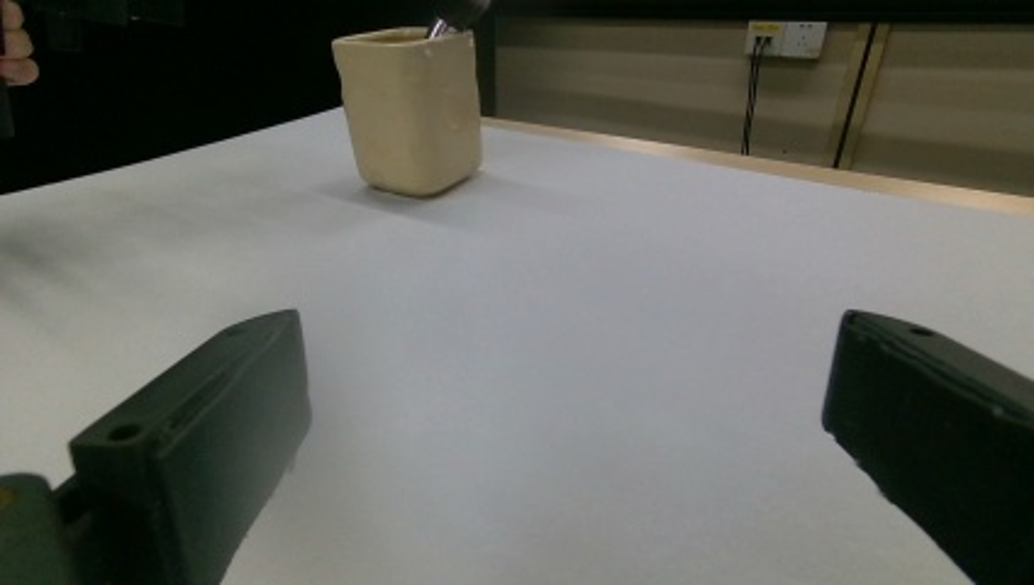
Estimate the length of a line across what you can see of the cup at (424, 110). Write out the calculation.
Physical size ≈ 9.7 cm
Opposite edges: (348, 118), (479, 106)
Size in pixels = √((479 - 348)² + (118 - 106)²) = 132 px
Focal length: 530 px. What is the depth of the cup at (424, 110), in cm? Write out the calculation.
Distance = focal length · physical size / size in pixels = 530 · 9.7 / 132 = 38.9 cm
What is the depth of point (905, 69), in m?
1.166
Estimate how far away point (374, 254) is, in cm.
32.6
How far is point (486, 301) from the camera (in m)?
0.275
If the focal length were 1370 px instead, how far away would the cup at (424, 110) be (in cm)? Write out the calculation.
Distance = focal length · physical size / size in pixels = 1370 · 9.7 / 132 = 100.7 cm
